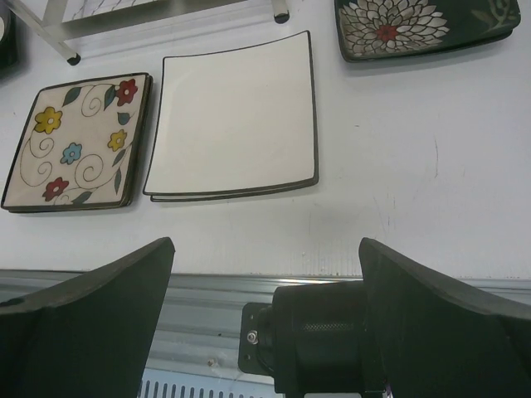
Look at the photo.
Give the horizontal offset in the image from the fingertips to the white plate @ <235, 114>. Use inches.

Maybe 1.6 in left.

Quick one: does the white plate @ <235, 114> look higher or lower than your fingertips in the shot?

In the shot, the white plate @ <235, 114> appears higher than the fingertips.

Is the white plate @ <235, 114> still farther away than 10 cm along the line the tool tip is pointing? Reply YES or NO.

YES

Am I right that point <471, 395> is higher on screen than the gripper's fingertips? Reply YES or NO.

NO.

